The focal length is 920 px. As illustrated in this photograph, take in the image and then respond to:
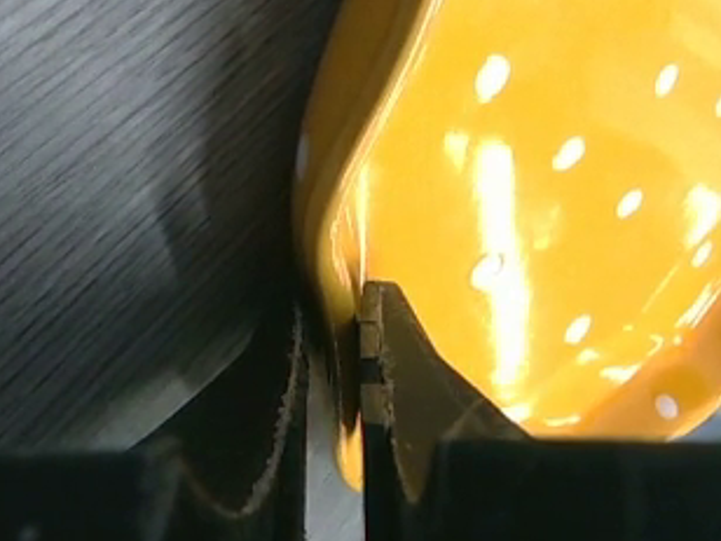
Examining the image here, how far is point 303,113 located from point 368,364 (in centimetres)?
4.0

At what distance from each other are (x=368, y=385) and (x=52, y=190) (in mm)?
42

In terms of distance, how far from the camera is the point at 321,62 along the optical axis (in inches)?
5.33

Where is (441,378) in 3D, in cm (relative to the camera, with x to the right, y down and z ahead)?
(0.9, 1.1, 10.1)

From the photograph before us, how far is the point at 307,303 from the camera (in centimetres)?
13.1

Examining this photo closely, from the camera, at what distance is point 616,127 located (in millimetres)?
190

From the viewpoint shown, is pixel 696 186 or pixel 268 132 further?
pixel 696 186

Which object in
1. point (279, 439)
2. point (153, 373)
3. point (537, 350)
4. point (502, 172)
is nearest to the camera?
point (279, 439)

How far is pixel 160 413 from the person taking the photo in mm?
137

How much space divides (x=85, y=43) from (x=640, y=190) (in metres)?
0.145

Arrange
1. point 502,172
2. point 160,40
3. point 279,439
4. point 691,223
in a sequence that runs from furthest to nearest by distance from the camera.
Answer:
point 691,223 > point 502,172 > point 160,40 > point 279,439

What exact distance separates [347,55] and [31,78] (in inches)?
1.66

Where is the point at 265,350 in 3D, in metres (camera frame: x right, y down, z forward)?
(-0.011, 0.009, 0.110)

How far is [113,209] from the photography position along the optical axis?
0.370 feet

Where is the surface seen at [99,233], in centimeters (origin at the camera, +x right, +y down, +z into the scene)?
(-3.2, -0.5, 11.2)

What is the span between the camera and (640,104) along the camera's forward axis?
19.2 cm

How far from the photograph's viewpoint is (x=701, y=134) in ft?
0.705

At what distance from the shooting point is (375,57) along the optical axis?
0.378 feet

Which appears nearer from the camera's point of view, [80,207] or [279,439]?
[279,439]

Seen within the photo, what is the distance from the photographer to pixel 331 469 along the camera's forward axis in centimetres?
19.0

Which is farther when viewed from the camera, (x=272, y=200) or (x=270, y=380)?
(x=272, y=200)

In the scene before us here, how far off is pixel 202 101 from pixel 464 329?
84 millimetres

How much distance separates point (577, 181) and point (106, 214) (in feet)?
0.357
